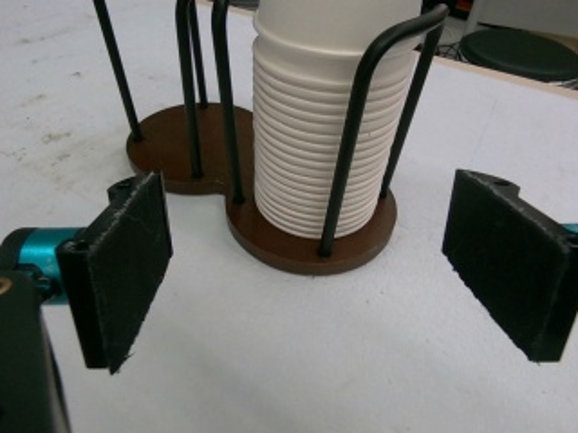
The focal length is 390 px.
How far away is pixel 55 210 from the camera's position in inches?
9.63

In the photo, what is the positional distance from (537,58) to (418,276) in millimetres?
1082

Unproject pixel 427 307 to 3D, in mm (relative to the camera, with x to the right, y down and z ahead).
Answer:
(72, 48, 208)

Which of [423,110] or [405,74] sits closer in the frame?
[405,74]

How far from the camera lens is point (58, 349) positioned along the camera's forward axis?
0.180 m

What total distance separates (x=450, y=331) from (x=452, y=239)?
104 millimetres

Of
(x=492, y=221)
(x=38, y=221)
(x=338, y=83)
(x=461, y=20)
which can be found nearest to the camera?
(x=492, y=221)

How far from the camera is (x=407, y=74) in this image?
0.176 metres

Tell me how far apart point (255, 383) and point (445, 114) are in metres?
0.293

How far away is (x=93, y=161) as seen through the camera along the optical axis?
0.282 metres

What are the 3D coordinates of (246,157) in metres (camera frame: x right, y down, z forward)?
(-0.030, -0.041, 0.275)

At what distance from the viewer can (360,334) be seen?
195 mm

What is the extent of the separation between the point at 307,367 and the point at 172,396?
6.1cm

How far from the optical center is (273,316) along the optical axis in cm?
19.9

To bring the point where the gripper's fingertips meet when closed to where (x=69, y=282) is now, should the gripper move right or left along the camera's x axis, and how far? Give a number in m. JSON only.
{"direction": "left", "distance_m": 0.044}

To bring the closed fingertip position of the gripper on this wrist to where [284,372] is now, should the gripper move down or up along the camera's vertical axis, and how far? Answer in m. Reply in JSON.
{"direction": "down", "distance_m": 0.065}

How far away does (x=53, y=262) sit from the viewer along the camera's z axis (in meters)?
0.076

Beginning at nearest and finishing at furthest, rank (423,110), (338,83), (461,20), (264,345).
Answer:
(338,83)
(264,345)
(423,110)
(461,20)

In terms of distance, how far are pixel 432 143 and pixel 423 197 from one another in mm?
72

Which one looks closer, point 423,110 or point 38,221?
point 38,221

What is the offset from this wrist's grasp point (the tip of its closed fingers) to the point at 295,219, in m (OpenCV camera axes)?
(-0.002, -0.005, 0.103)

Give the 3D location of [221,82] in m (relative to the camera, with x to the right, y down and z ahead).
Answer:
(-0.033, -0.065, 0.189)

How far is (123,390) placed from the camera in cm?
16.8

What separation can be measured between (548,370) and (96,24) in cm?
56.6

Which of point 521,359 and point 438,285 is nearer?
point 521,359

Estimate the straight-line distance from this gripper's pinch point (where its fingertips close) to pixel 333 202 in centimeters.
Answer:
8.1

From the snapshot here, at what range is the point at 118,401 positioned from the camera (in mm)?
165
